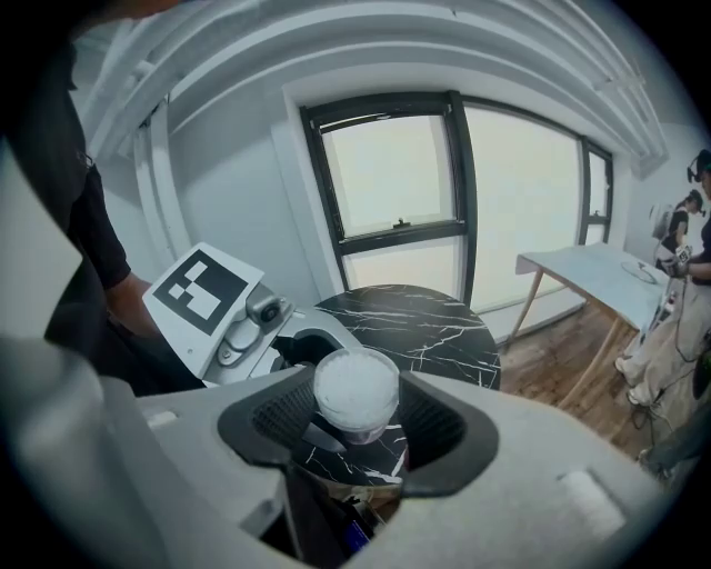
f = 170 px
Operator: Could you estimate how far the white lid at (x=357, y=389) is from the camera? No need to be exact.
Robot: 9 cm
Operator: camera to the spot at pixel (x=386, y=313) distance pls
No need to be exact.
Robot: 66 cm
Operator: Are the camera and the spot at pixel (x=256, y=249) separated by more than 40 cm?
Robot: Yes
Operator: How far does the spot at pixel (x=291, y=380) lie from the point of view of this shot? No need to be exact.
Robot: 8 cm
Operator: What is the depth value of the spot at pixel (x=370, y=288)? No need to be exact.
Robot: 88 cm
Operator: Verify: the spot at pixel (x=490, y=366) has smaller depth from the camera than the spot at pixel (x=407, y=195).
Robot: Yes
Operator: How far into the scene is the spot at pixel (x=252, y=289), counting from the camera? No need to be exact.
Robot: 12 cm
